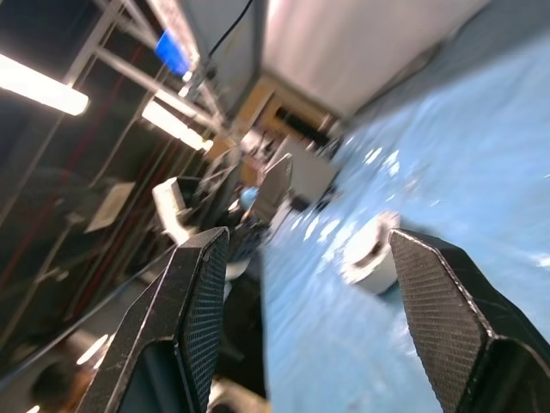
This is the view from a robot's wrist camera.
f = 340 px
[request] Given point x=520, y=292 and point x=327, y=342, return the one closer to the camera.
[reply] Point x=520, y=292.
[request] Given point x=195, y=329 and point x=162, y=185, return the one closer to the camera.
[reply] Point x=195, y=329.
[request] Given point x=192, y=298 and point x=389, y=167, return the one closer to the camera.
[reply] Point x=192, y=298.
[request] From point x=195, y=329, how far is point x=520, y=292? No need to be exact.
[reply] 221mm.
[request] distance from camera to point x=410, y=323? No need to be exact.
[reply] 94mm.
